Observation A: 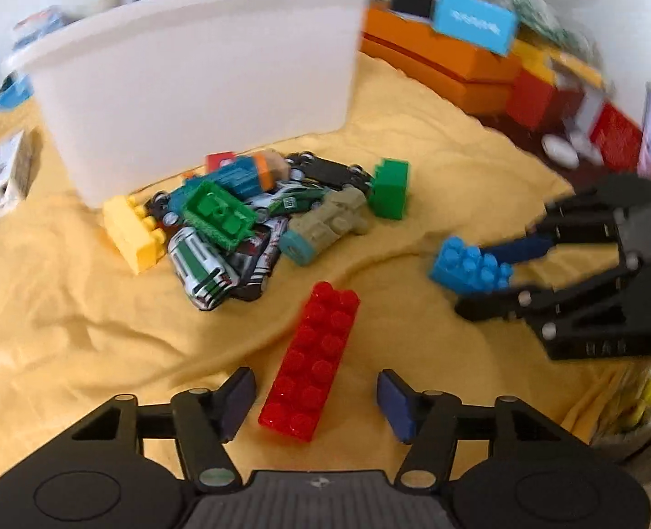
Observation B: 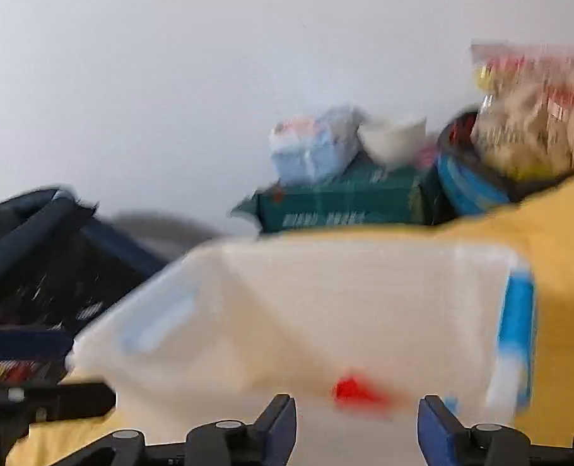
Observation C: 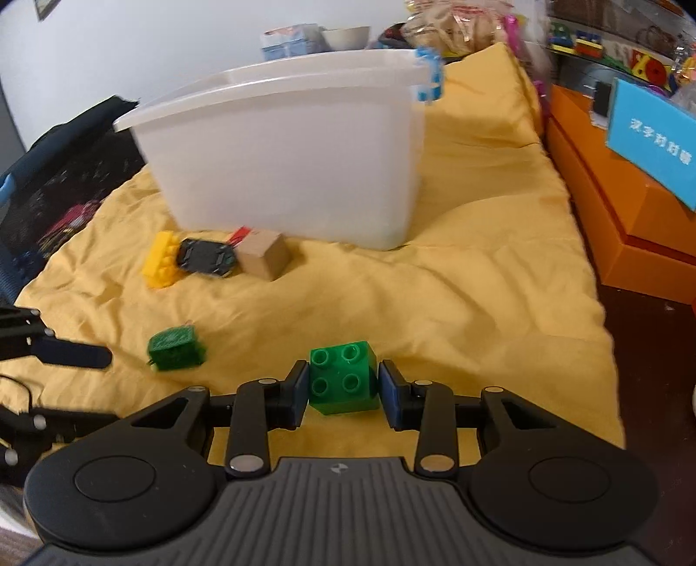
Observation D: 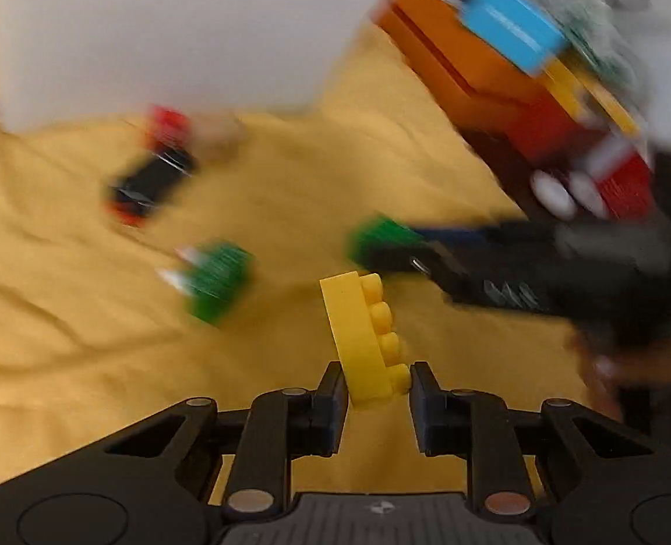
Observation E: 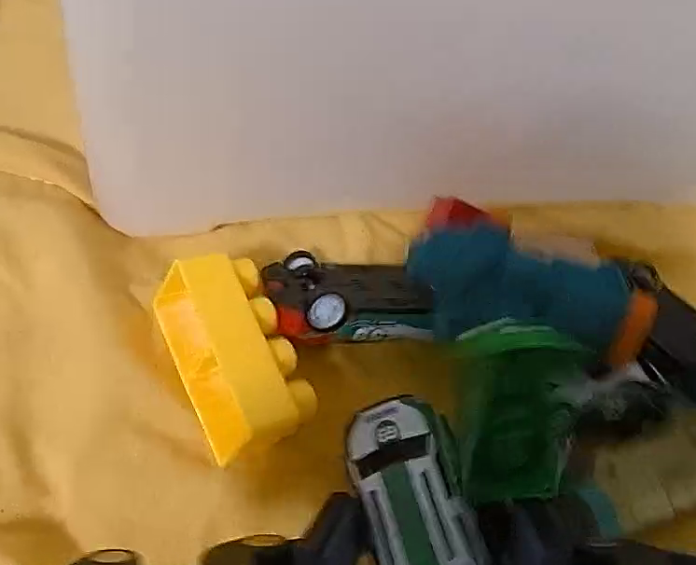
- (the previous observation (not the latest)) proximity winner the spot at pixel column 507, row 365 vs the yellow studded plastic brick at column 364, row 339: the yellow studded plastic brick at column 364, row 339
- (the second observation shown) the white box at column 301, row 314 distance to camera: 39 cm
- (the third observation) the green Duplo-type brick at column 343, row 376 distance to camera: 14 cm
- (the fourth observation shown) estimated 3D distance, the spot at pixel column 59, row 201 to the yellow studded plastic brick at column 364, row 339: 19 cm
